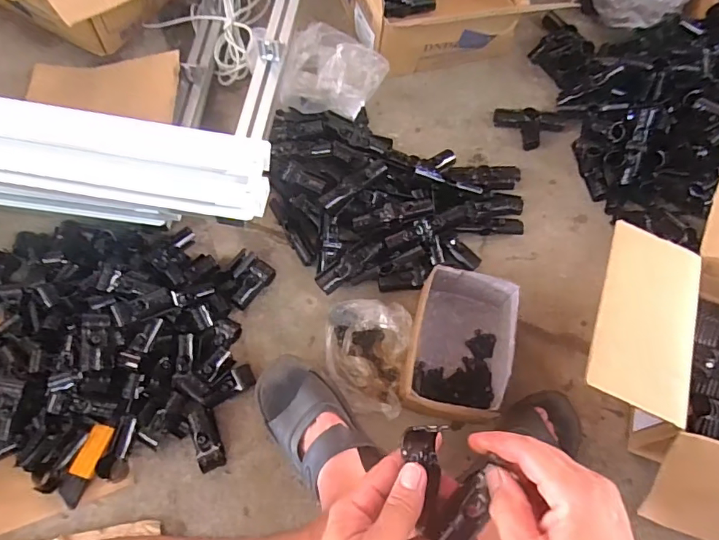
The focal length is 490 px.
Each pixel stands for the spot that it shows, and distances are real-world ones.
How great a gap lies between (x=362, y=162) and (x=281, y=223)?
0.174 meters

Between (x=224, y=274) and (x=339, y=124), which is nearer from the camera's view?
(x=224, y=274)

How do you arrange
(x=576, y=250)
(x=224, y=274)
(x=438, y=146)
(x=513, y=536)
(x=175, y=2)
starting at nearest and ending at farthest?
(x=513, y=536)
(x=224, y=274)
(x=576, y=250)
(x=438, y=146)
(x=175, y=2)

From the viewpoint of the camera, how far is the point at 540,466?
0.325 m

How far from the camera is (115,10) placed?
3.218ft

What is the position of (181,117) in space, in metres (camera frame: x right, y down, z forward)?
(-0.325, -0.279, 0.898)

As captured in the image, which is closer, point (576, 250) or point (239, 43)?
point (576, 250)

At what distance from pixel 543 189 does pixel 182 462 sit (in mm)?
756

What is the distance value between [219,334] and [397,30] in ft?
2.150

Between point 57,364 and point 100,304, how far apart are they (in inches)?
3.66

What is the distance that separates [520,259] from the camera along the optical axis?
858 millimetres

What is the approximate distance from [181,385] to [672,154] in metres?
0.932

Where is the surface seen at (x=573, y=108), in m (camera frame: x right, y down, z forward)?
(0.434, -0.326, 0.994)

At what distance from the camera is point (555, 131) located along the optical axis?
0.998 metres

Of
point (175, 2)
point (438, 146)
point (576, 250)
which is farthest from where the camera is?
point (175, 2)

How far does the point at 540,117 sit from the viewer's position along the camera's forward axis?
39.10 inches

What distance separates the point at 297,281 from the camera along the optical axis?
31.85 inches

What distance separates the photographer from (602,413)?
0.750 meters

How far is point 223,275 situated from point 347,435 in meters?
0.323

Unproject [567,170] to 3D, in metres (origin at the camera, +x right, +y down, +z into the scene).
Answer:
(0.408, -0.194, 0.962)

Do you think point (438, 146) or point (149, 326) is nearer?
point (149, 326)

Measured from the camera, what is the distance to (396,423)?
70.4 cm

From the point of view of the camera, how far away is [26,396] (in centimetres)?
65.5
